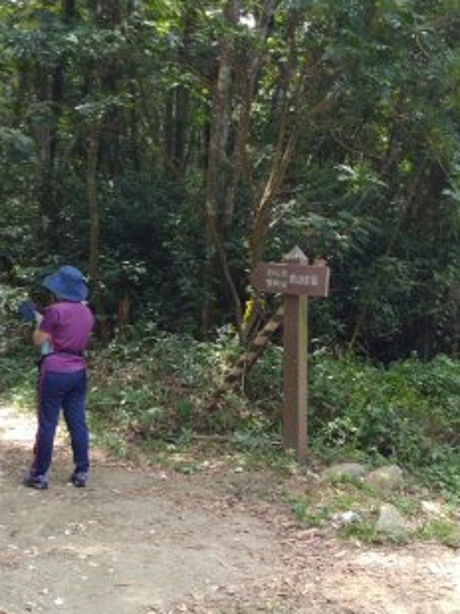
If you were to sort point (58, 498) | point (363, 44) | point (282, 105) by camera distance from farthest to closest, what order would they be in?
1. point (282, 105)
2. point (363, 44)
3. point (58, 498)

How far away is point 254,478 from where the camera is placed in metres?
8.75

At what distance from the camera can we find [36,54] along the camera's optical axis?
34.6 ft

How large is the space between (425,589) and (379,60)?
193 inches

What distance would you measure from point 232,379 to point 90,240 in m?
3.88

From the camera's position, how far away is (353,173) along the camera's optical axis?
10.8 m

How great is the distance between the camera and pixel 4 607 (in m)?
5.58

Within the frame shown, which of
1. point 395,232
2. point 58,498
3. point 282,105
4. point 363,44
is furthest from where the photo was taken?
point 395,232

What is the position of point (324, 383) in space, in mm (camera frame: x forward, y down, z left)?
(10314, 765, -945)

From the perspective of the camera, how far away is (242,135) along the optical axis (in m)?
11.1

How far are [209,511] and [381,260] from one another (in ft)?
18.4

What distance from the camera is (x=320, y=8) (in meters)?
8.95

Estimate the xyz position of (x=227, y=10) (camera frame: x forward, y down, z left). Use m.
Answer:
(10.17, -2.92, 0.03)

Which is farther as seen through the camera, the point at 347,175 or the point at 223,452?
the point at 347,175

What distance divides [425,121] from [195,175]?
4.98m

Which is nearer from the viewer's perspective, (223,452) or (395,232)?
(223,452)

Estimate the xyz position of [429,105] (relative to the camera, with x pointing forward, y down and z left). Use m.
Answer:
(9.61, -1.90, -1.88)

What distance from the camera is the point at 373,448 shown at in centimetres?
955

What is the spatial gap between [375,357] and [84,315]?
6.15 meters

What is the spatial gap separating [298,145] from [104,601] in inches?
265

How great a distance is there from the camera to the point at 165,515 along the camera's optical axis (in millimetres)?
7602

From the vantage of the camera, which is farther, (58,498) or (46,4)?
(46,4)

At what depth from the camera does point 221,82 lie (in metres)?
10.8
